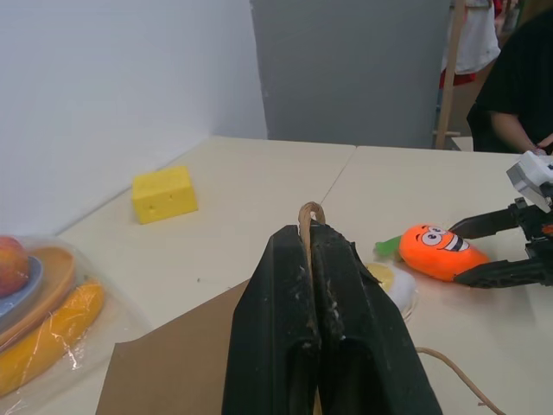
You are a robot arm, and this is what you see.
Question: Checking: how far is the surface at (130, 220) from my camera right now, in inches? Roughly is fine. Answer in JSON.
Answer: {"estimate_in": 24}

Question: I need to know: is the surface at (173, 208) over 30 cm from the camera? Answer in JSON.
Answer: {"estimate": true}

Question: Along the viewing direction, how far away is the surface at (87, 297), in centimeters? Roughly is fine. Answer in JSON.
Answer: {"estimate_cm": 39}

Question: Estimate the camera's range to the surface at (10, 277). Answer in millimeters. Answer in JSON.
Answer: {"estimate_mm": 381}

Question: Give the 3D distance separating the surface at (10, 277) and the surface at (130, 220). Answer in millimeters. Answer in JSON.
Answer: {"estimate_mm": 237}

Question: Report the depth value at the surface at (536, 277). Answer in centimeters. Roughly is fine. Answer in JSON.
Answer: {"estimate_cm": 32}

